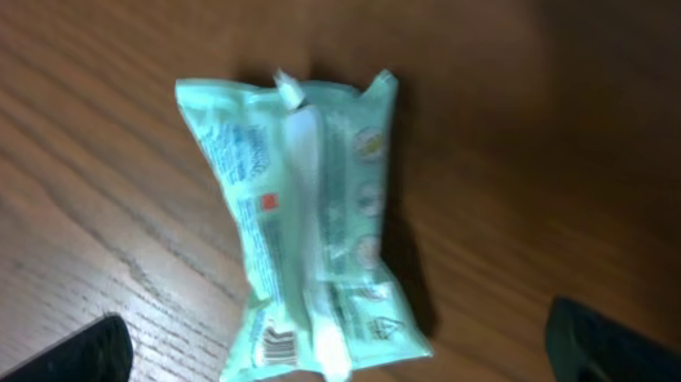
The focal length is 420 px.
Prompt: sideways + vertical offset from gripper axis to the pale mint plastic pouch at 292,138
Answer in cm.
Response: left by 1.3, up by 2.5

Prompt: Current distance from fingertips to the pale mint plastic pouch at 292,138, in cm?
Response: 7.7

